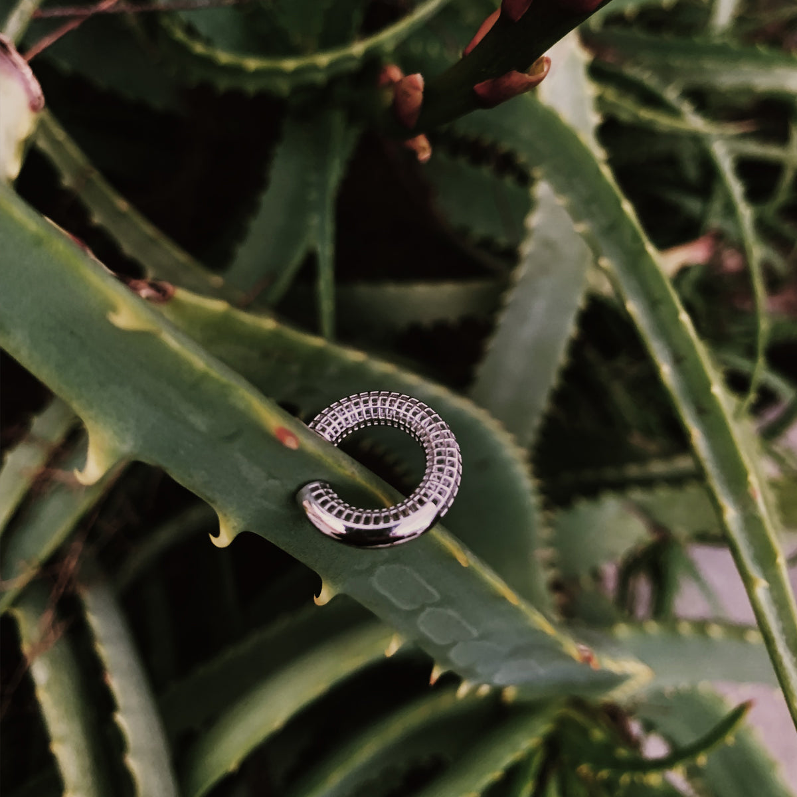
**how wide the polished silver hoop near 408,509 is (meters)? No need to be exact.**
The polished silver hoop near 408,509: about 0.02 m.

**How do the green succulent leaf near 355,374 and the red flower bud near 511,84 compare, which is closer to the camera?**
Closer: the red flower bud

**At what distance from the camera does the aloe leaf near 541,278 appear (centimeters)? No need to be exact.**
The aloe leaf near 541,278 sits about 24 cm away.

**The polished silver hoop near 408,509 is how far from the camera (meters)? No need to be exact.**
I'd estimate 0.14 m.

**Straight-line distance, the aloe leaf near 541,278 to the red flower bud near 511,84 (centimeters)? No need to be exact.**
Somewhere around 11 cm.

